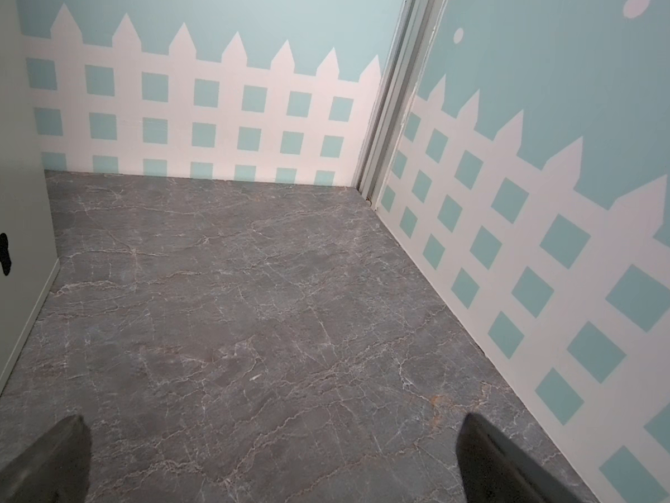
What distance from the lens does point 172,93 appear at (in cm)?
41.5

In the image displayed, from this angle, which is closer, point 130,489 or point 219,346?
point 130,489

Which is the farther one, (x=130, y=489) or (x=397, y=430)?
(x=397, y=430)

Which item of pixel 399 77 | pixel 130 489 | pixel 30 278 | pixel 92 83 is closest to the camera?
pixel 130 489

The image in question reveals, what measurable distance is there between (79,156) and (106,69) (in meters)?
0.108

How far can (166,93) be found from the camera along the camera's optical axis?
1.352 feet

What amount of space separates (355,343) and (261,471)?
0.121m

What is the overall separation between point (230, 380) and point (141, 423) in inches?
2.32

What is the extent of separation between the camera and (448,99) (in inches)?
17.45

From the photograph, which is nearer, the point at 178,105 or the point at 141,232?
the point at 141,232

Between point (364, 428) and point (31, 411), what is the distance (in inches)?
7.78

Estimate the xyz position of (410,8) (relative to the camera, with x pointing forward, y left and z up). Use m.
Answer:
(0.449, -0.085, 0.270)

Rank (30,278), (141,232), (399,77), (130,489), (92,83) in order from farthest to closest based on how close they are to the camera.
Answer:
(399,77)
(92,83)
(141,232)
(30,278)
(130,489)

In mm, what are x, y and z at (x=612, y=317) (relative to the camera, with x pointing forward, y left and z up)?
(305, -191, -42)

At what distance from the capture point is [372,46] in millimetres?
473

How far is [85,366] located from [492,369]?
30.3cm

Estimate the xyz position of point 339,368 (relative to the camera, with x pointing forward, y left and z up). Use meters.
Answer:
(0.283, -0.001, -0.079)

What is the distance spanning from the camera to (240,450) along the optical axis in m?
0.216

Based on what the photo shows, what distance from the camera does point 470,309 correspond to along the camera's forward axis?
42.5 centimetres

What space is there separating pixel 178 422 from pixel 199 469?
0.094 ft

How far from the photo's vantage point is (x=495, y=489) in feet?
0.296

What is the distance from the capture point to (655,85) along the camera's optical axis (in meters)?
0.274

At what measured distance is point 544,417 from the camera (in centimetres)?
35.5
